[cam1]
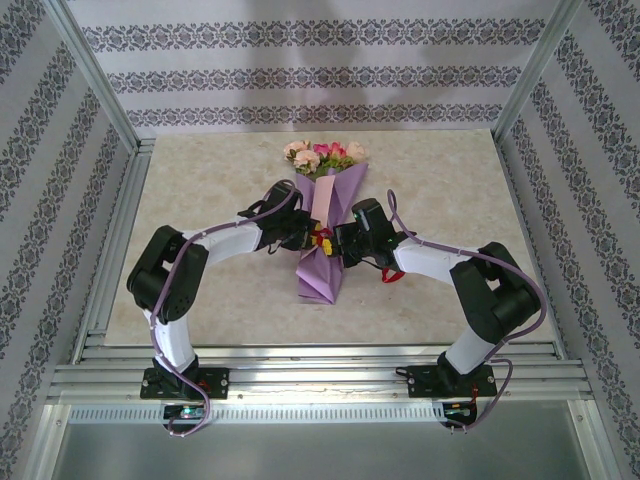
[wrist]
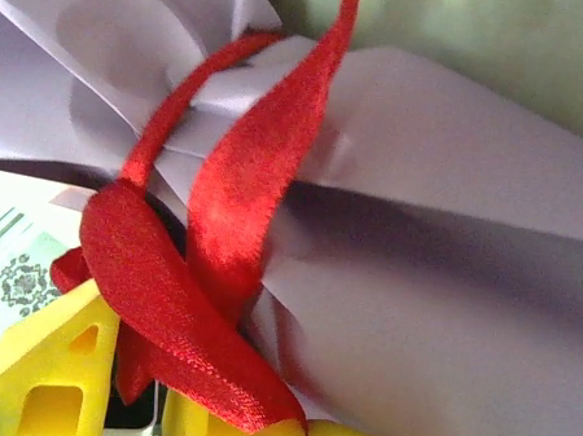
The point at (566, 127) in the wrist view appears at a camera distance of 0.094m.
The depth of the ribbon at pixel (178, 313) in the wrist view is 0.085m.
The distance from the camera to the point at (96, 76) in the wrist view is 0.090m.
